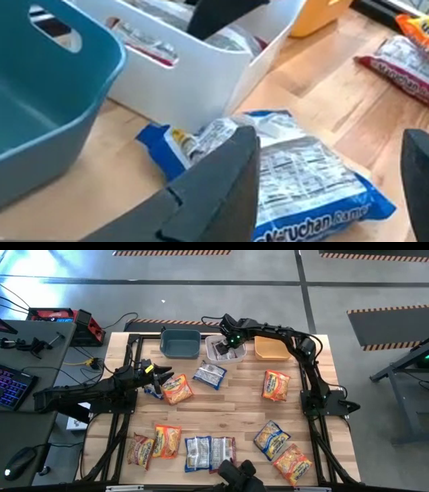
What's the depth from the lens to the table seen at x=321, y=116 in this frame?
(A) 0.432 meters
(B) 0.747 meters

(A)

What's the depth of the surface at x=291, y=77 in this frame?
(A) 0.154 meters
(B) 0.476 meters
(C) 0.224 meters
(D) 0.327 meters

(B)

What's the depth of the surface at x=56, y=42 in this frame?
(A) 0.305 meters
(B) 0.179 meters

(A)

